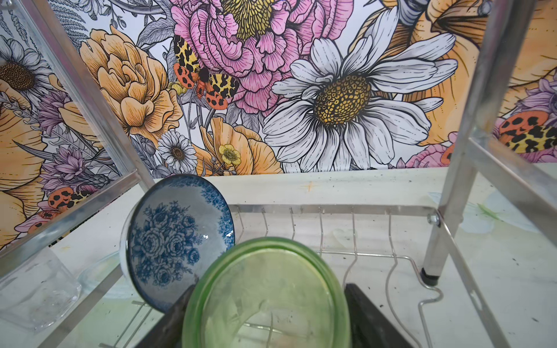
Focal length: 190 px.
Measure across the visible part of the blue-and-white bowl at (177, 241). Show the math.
Actual size ≈ 11.5 cm
Edges: (127, 282), (218, 190)
Size in pixels = √((218 − 127)² + (282 − 190)²) = 129 px
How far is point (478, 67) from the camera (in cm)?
11.3
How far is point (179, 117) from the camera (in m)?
0.496
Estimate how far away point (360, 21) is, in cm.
30.5
